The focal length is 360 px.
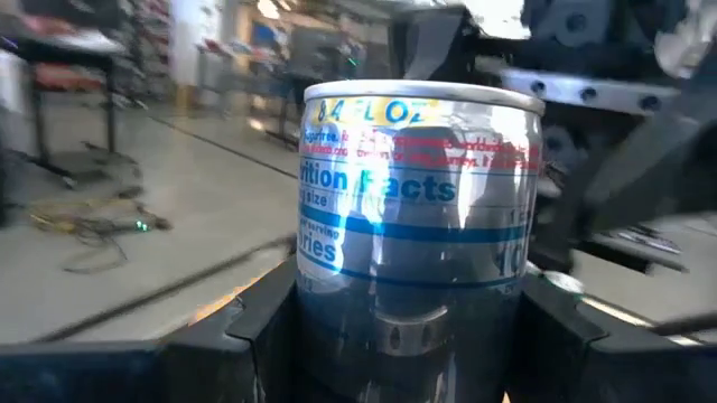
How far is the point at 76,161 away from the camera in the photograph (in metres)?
2.736

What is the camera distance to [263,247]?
235.3 cm

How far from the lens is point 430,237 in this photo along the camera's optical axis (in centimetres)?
6.7

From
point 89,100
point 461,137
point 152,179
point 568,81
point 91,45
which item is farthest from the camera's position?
point 89,100

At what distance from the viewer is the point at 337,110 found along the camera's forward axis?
7.2 centimetres

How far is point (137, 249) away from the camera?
2067 mm

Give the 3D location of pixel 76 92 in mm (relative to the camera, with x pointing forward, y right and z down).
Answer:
(3997, -3176, -1259)

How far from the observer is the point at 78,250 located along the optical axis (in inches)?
76.58

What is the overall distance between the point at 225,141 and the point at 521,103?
15.510 feet

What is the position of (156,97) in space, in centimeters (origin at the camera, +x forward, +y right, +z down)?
(491.0, -280.3, -146.5)

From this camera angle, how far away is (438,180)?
6.6cm

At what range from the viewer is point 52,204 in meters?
2.288

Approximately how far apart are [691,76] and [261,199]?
3.106 m

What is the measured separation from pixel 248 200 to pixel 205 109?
2.809 metres

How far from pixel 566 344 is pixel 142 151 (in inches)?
161.82

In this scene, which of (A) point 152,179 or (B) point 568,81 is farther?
(A) point 152,179

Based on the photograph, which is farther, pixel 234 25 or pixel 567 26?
pixel 234 25
